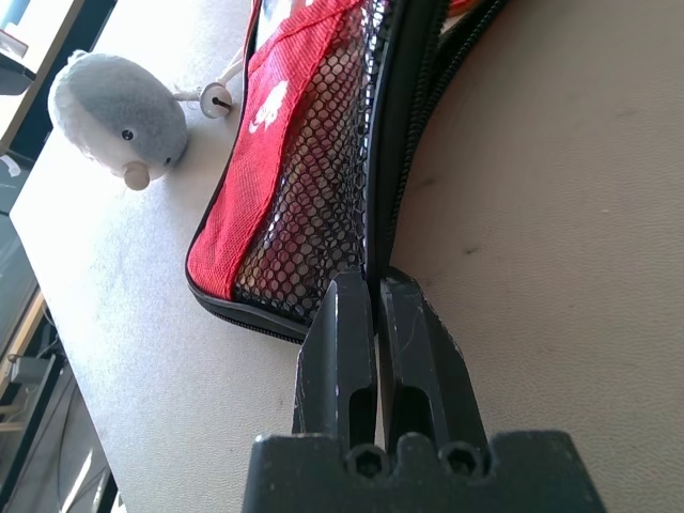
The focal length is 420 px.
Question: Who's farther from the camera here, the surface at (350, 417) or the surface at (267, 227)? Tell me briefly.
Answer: The surface at (267, 227) is further away.

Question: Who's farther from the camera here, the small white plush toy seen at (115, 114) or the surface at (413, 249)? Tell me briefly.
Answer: The small white plush toy seen at (115, 114) is further away.

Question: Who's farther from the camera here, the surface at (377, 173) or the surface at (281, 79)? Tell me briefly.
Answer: The surface at (281, 79) is further away.

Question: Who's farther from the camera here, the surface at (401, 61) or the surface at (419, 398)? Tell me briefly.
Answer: The surface at (401, 61) is further away.

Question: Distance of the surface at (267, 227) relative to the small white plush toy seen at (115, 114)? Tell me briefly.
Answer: The distance is about 6.6 inches.

